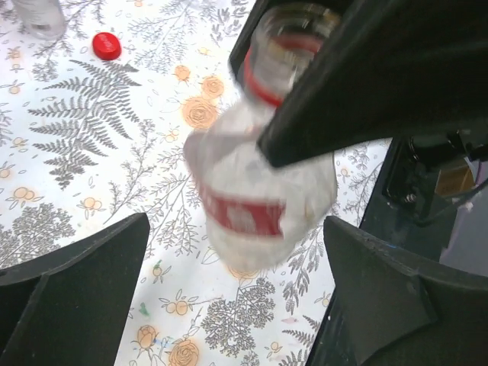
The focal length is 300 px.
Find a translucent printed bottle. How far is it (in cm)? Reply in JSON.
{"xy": [41, 15], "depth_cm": 29.0}
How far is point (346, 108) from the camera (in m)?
0.07
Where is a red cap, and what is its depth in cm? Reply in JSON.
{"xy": [107, 49], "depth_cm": 32.4}
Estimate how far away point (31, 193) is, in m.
0.28
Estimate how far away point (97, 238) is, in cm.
11.0
